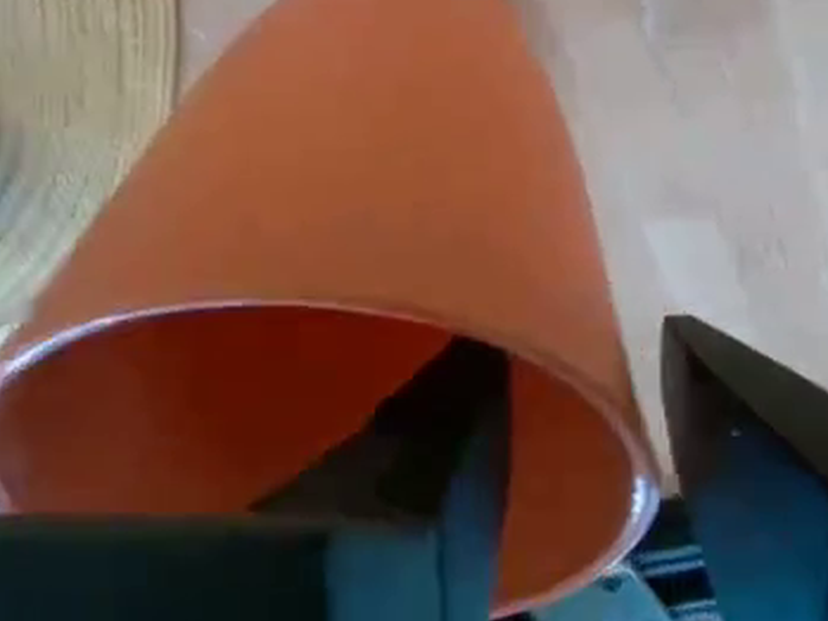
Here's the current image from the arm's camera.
Input: The tan placemat at (1,79) is on the left or the right of the end effector? Format: JSON
Output: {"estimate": "left"}
Input: How far vertically does the tan placemat at (1,79) sit from the gripper's forward line, in the gripper's own frame in cm? Format: JSON Use signs: + is up.
Output: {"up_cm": 2.6}
Input: Is the separation between the orange cup at (345,221) and the tool tip below 2 cm? Format: JSON
Output: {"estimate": false}
Input: What's the z-distance of the tan placemat at (1,79) from the camera in cm? Format: JSON
Output: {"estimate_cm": 16.5}
